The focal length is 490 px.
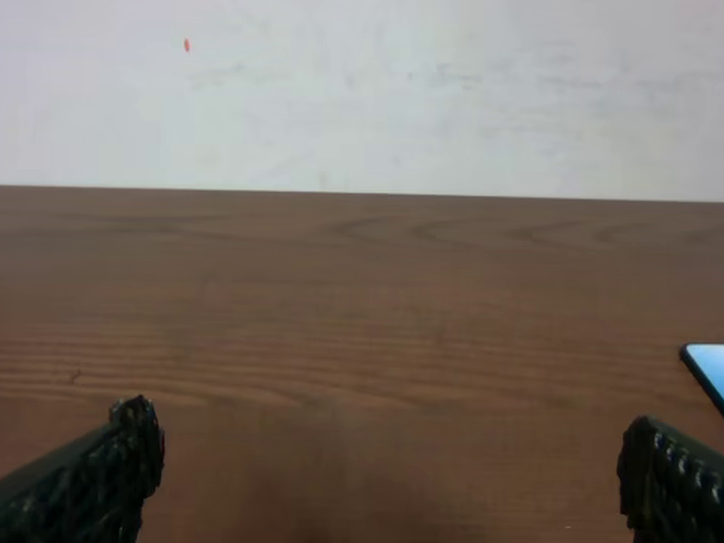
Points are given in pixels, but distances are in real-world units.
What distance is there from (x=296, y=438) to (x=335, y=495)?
0.151 feet

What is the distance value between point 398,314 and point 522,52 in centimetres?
33.1

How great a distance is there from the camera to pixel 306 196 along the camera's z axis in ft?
1.993

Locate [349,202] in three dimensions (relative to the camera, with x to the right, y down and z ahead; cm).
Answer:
(-1.4, -8.2, 59.0)

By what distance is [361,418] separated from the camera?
310mm

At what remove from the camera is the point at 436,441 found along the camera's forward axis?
29.4cm

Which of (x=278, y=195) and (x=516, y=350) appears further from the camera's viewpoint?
(x=278, y=195)

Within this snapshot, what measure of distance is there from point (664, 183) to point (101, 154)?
0.691 metres

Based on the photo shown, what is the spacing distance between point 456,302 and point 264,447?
20.2 centimetres

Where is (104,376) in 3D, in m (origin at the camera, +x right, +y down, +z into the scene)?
(-0.175, 0.072, 0.344)

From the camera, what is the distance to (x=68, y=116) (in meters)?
0.582

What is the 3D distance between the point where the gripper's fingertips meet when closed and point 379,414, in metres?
0.226

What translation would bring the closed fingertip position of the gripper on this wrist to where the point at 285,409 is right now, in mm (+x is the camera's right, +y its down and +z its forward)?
(-53, 54, 222)

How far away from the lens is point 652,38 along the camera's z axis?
50.8 cm

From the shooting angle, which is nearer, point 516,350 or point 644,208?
point 516,350

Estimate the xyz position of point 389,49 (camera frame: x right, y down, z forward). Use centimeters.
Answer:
(3.1, -23.9, 52.6)

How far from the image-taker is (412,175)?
0.599m

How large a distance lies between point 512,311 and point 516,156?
0.836 feet

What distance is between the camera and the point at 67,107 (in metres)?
0.576

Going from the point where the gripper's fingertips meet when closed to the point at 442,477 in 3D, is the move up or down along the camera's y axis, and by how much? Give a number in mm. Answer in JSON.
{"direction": "down", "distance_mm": 82}

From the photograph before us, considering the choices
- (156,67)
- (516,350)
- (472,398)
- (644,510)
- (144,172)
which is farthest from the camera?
(144,172)

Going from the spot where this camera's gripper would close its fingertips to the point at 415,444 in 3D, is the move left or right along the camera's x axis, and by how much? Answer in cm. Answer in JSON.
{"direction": "right", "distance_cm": 2.8}

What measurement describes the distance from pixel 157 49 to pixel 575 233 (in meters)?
0.496

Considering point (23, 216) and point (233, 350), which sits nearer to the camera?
point (233, 350)

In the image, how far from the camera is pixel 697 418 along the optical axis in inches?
11.95

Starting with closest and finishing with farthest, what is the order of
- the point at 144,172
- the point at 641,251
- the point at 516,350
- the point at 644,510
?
1. the point at 644,510
2. the point at 516,350
3. the point at 641,251
4. the point at 144,172

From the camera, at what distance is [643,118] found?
0.552m
